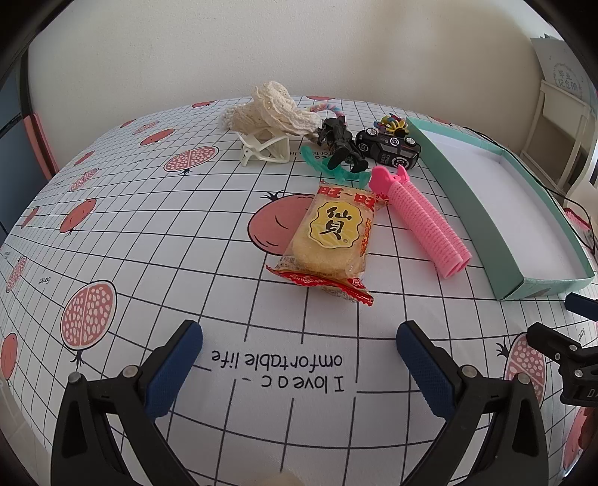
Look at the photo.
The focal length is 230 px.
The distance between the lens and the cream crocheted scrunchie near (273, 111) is 183 mm.
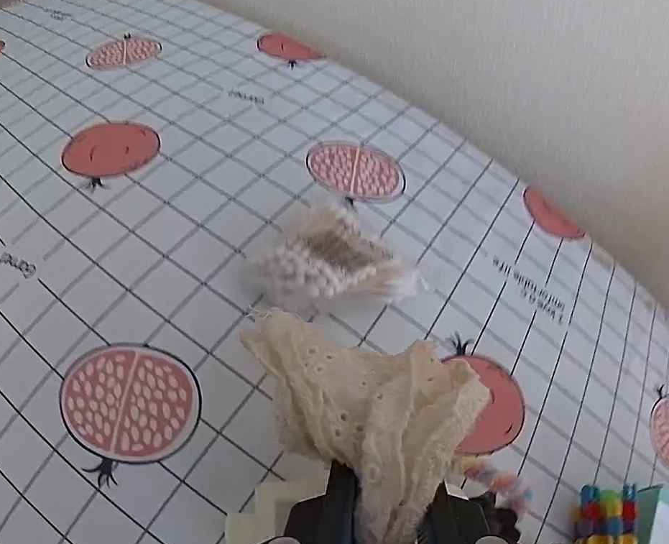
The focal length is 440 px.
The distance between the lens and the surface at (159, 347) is 206 mm.
